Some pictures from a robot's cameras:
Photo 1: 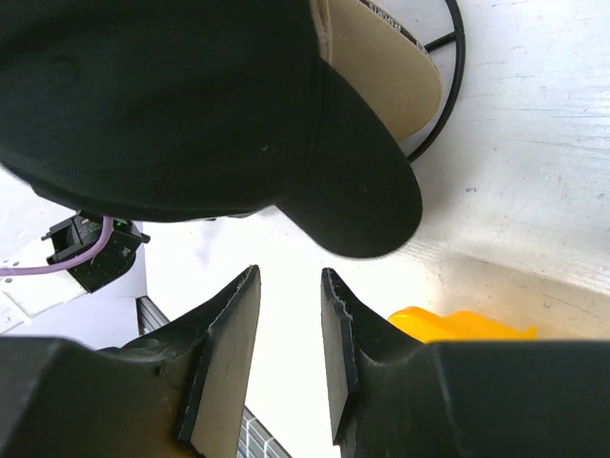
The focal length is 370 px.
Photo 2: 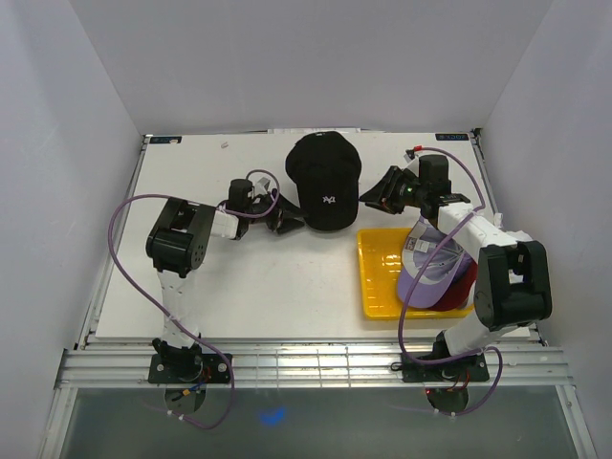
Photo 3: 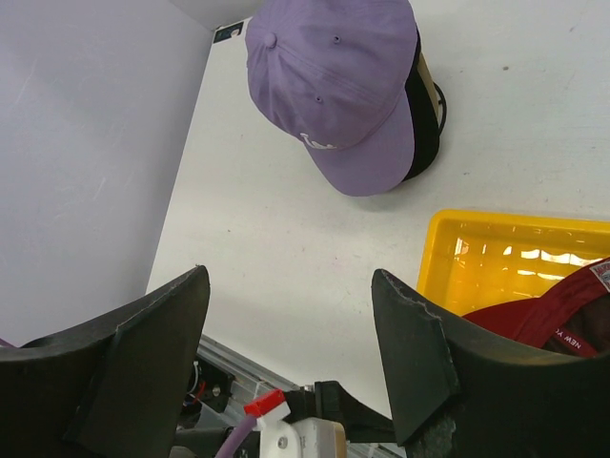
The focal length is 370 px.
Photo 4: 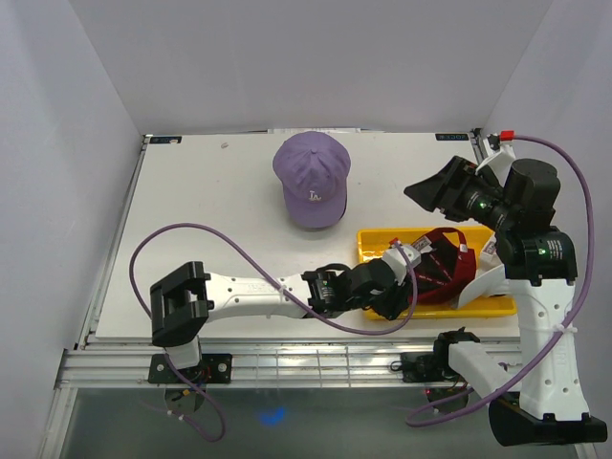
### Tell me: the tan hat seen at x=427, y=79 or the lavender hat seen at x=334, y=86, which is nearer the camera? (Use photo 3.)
The lavender hat.

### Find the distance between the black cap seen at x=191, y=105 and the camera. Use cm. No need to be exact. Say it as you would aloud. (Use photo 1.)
Thirteen centimetres.

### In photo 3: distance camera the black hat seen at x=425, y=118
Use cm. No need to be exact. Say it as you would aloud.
Forty-three centimetres.

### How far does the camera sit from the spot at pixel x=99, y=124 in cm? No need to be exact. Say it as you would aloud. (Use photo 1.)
Thirteen centimetres.

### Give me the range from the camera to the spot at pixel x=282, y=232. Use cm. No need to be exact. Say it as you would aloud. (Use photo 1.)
Thirty-nine centimetres.

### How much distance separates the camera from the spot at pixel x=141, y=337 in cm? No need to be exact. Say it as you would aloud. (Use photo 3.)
Nine centimetres.

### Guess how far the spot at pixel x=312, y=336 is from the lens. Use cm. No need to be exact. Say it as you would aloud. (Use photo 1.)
Thirty-eight centimetres.

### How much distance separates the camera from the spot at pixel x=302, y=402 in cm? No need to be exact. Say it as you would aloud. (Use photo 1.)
Forty-one centimetres.

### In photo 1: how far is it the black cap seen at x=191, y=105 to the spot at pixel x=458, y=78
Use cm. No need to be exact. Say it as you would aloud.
Seventeen centimetres.

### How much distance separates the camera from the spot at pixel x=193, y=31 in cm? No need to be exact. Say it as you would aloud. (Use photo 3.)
Ninety-four centimetres.

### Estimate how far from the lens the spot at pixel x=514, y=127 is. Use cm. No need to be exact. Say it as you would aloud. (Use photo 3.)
Forty-five centimetres.

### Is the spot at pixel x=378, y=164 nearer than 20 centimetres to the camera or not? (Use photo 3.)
No.

